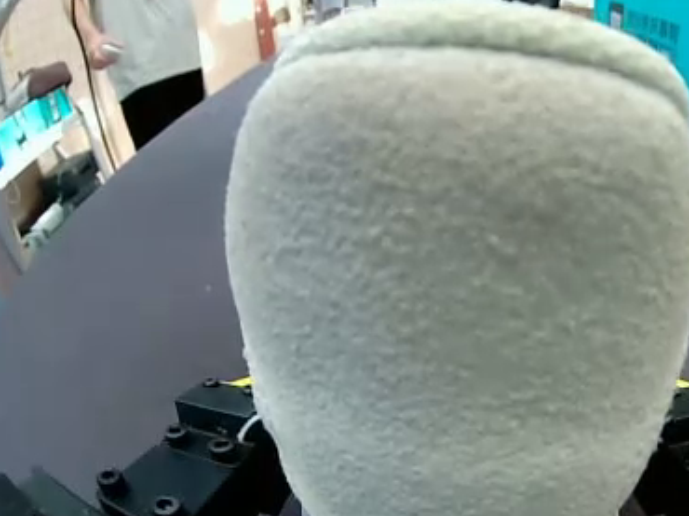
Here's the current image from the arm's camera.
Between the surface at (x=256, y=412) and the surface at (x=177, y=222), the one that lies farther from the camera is the surface at (x=177, y=222).
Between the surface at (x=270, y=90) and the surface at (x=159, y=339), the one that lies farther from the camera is the surface at (x=159, y=339).
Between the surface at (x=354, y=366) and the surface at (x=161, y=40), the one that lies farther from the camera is the surface at (x=161, y=40).
